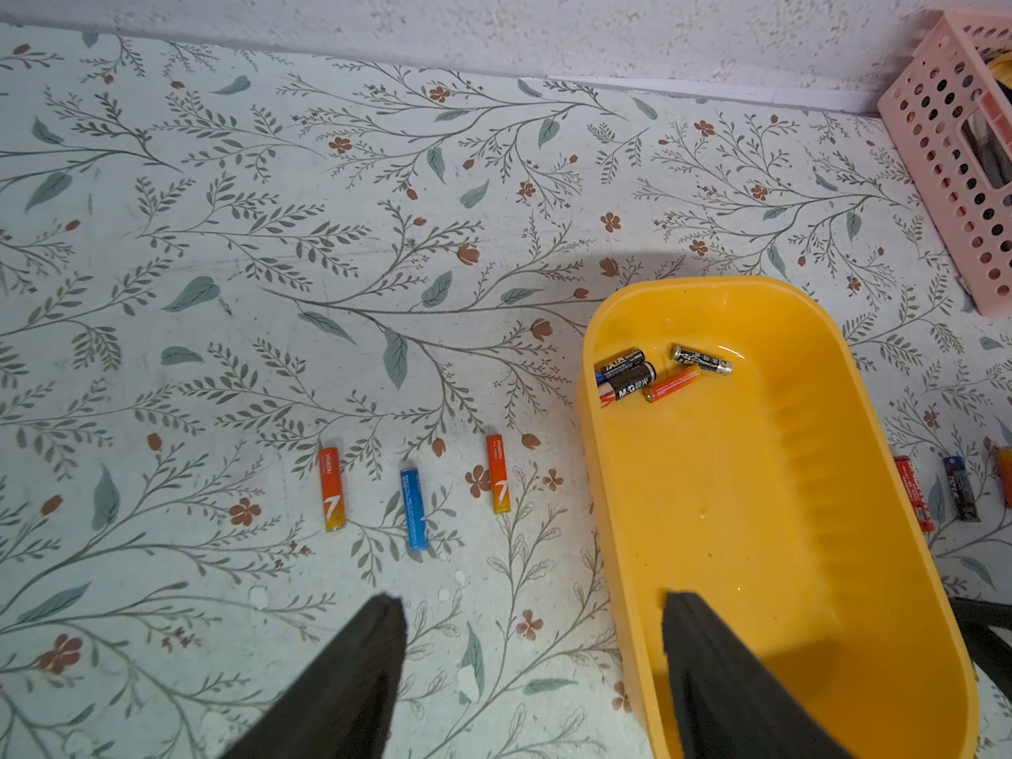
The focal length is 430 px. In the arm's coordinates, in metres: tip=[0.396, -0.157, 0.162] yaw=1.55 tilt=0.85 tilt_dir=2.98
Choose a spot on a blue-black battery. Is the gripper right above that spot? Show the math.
Blue-black battery: pixel (412, 491)
Going straight down, the gripper lands at: (502, 578)
Offset right in the image ≈ -0.053 m
Offset up in the image ≈ 0.043 m
Image right, in the arm's axes = (cos(yaw), sin(yaw)) = (cos(1.55), sin(1.55)) = (0.021, 1.000)
Image up, in the arm's axes = (-sin(yaw), cos(yaw)) = (-1.000, 0.021)
Move = offset right · image right + offset up · image up = -0.053 · (0.021, 1.000) + 0.043 · (-1.000, 0.021) = (-0.044, -0.052) m
New position = tip + move = (0.396, -0.157) + (-0.044, -0.052) = (0.352, -0.209) m
Length of the move = √((-0.044)² + (-0.052)²) = 0.068 m
Lined up (within 0.02 m)? 0.068 ≥ 0.02, so no
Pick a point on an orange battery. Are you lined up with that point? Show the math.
Orange battery: pixel (327, 460)
Going straight down, the gripper lands at: (502, 578)
Offset right in the image ≈ -0.099 m
Offset up in the image ≈ 0.058 m
Image right, in the arm's axes = (cos(yaw), sin(yaw)) = (cos(1.55), sin(1.55)) = (0.021, 1.000)
Image up, in the arm's axes = (-sin(yaw), cos(yaw)) = (-1.000, 0.021)
Move = offset right · image right + offset up · image up = -0.099 · (0.021, 1.000) + 0.058 · (-1.000, 0.021) = (-0.060, -0.098) m
New position = tip + move = (0.396, -0.157) + (-0.060, -0.098) = (0.336, -0.255) m
Length of the move = √((-0.060)² + (-0.098)²) = 0.115 m
Lined up (within 0.02 m)? 0.115 ≥ 0.02, so no
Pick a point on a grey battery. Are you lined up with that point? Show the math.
Grey battery: pixel (685, 357)
Going straight down, the gripper lands at: (502, 578)
Offset right in the image ≈ 0.120 m
Offset up in the image ≈ 0.130 m
Image right, in the arm's axes = (cos(yaw), sin(yaw)) = (cos(1.55), sin(1.55)) = (0.021, 1.000)
Image up, in the arm's axes = (-sin(yaw), cos(yaw)) = (-1.000, 0.021)
Move = offset right · image right + offset up · image up = 0.120 · (0.021, 1.000) + 0.130 · (-1.000, 0.021) = (-0.127, 0.123) m
New position = tip + move = (0.396, -0.157) + (-0.127, 0.123) = (0.269, -0.034) m
Length of the move = √((-0.127)² + 0.123²) = 0.177 m
Lined up (within 0.02 m)? 0.177 ≥ 0.02, so no
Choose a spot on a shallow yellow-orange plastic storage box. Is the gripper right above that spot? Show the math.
Shallow yellow-orange plastic storage box: pixel (749, 494)
Going straight down, the gripper lands at: (502, 578)
Offset right in the image ≈ 0.156 m
Offset up in the image ≈ 0.045 m
Image right, in the arm's axes = (cos(yaw), sin(yaw)) = (cos(1.55), sin(1.55)) = (0.021, 1.000)
Image up, in the arm's axes = (-sin(yaw), cos(yaw)) = (-1.000, 0.021)
Move = offset right · image right + offset up · image up = 0.156 · (0.021, 1.000) + 0.045 · (-1.000, 0.021) = (-0.042, 0.157) m
New position = tip + move = (0.396, -0.157) + (-0.042, 0.157) = (0.354, 0.000) m
Length of the move = √((-0.042)² + 0.157²) = 0.163 m
Lined up (within 0.02 m)? 0.163 ≥ 0.02, so no
